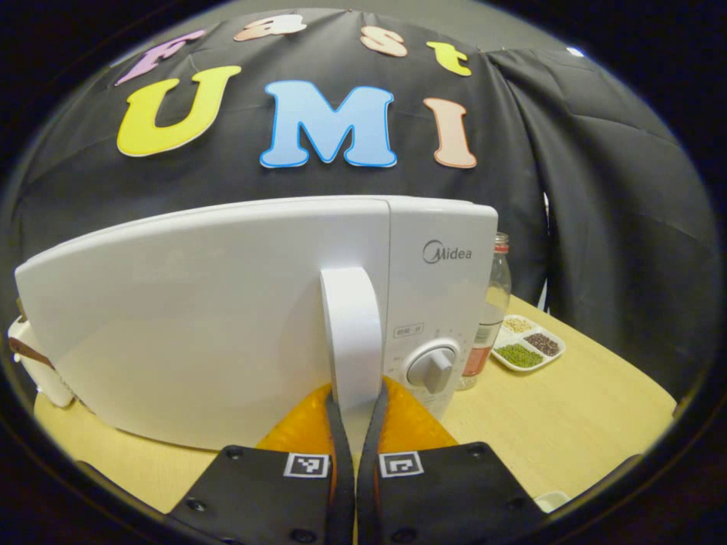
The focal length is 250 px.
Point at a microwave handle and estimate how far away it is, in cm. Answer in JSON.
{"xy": [349, 331], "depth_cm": 9.9}
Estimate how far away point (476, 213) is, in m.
0.123
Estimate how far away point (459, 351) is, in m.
0.157
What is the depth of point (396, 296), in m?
0.127
